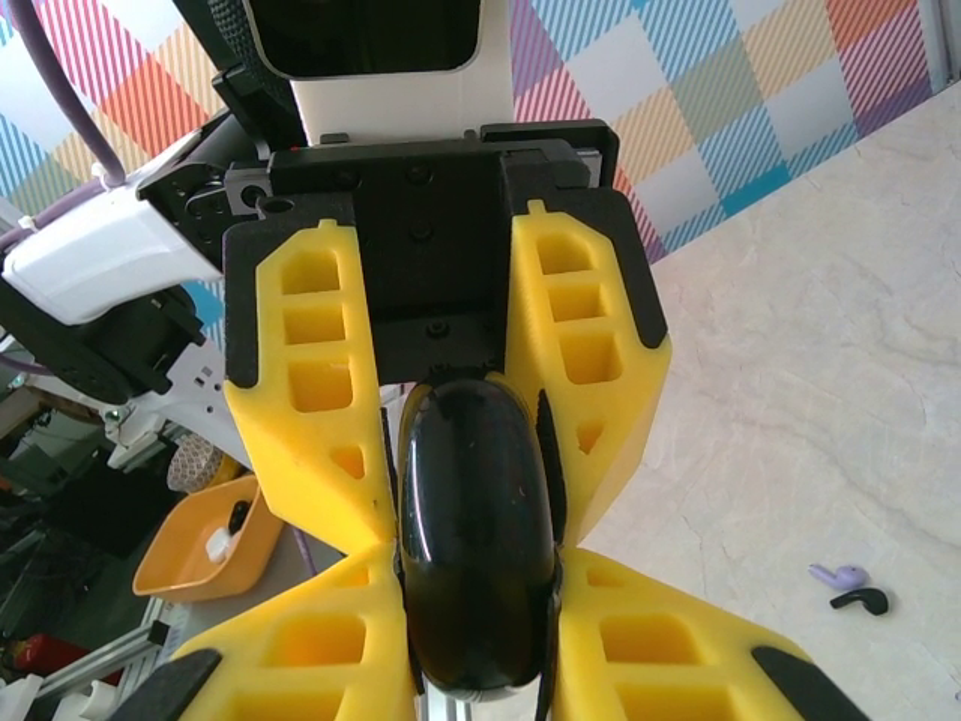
Which half of the photo, left or right, would you crop off to keep the tiny lilac stemmed earbud at (849, 577)? -> left
For someone facing the lens head-on, which arm, right or left, could reach the tiny lilac stemmed earbud at (849, 577) without crossing their body? -> left
